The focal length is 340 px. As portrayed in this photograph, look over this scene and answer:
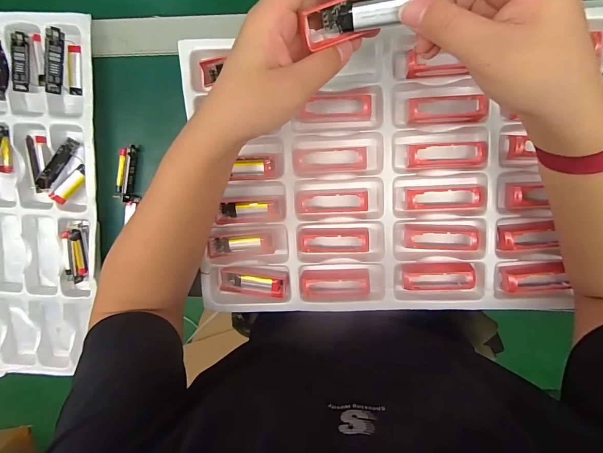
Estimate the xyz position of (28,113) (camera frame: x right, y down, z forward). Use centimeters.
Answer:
(-34.0, -14.0, 42.6)

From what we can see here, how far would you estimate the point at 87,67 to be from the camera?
390mm

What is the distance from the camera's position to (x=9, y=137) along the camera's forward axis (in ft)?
1.374

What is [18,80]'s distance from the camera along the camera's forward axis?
405 mm

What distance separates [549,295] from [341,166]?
273 millimetres

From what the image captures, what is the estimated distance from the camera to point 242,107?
0.241m

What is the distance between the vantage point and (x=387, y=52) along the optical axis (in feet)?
1.151

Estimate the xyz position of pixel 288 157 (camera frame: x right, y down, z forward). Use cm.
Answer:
(-1.4, -7.8, 38.2)

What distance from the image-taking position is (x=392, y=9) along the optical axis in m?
0.217

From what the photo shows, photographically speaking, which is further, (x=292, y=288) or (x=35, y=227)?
(x=35, y=227)

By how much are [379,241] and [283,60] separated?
0.771 feet

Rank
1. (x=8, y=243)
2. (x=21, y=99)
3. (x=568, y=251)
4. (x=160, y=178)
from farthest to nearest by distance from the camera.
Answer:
(x=8, y=243), (x=21, y=99), (x=568, y=251), (x=160, y=178)

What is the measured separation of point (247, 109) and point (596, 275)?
1.135 ft

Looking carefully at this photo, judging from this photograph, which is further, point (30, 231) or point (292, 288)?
point (30, 231)

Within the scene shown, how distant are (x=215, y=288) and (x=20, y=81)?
0.338 metres

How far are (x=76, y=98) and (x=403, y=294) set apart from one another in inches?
18.21

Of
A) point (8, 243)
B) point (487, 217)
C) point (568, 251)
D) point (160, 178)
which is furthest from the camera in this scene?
point (8, 243)

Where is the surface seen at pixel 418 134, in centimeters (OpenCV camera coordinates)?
(12.9, -10.1, 36.7)

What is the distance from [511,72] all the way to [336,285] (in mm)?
270

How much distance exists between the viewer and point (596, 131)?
214 mm

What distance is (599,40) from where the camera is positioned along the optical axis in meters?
0.321

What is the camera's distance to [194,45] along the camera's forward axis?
37.5 centimetres

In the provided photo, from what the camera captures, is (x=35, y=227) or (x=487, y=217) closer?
(x=487, y=217)
